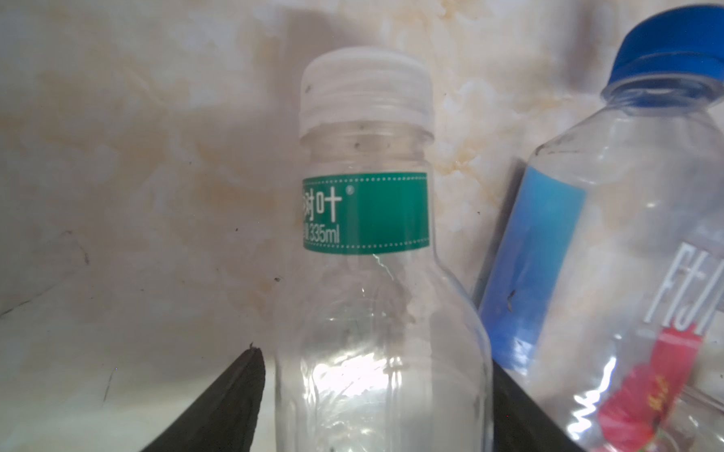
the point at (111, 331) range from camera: 3.9 inches
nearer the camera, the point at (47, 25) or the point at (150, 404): the point at (47, 25)
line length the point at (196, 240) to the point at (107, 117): 1.8 inches
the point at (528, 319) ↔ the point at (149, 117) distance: 5.8 inches
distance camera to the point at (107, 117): 3.4 inches
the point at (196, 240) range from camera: 3.9 inches
